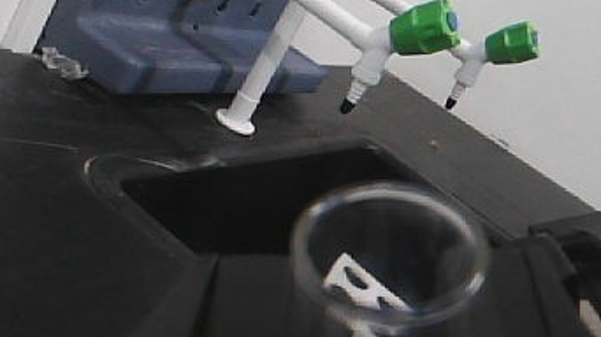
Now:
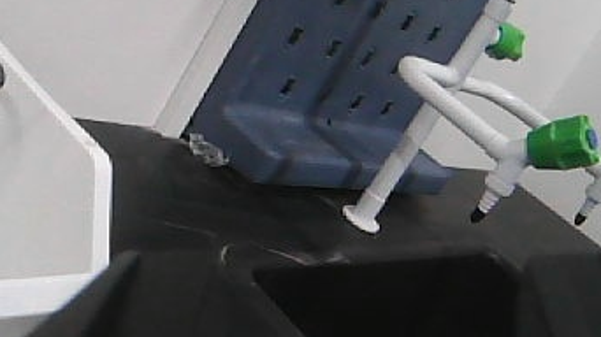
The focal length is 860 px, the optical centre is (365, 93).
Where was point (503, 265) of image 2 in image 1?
[382, 155]
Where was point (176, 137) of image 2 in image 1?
[28, 53]
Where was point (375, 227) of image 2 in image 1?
[250, 129]
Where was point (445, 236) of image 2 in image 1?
[323, 132]
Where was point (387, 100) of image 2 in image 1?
[256, 1]
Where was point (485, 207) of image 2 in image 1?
[354, 98]
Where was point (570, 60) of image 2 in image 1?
out of view
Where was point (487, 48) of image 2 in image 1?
out of view
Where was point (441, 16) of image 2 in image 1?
out of view
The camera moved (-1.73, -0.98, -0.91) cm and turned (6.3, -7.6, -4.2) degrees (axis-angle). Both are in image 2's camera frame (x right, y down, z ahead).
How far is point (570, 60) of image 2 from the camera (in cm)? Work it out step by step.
Same point in image 1: out of view, so can't triangulate
Depth ≈ 150.7 cm
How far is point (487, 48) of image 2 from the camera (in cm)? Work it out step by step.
Same point in image 1: out of view, so can't triangulate
Depth ≈ 89.4 cm
